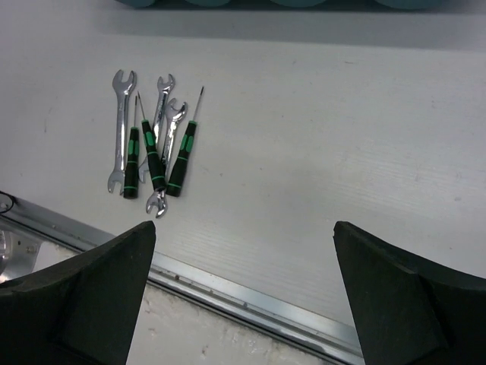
The gripper stays where it is. In which sideways direction in the picture should the larger wrench at x=175, y=115 be moved to line up with it? Format: JSON
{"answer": "right"}

Gripper needs to line up with the silver wrench at x=124, y=89. Right or left? Format: JSON
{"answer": "left"}

